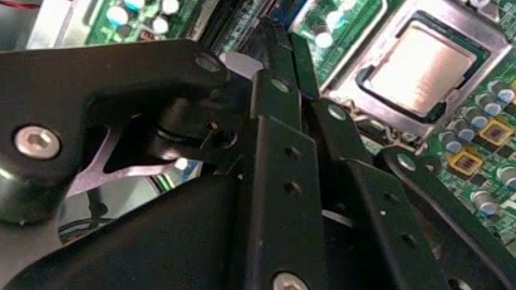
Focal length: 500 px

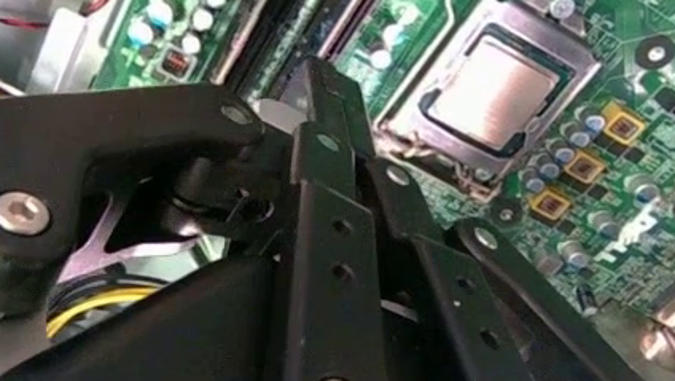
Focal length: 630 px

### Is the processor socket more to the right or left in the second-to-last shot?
right

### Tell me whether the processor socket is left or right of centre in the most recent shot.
right

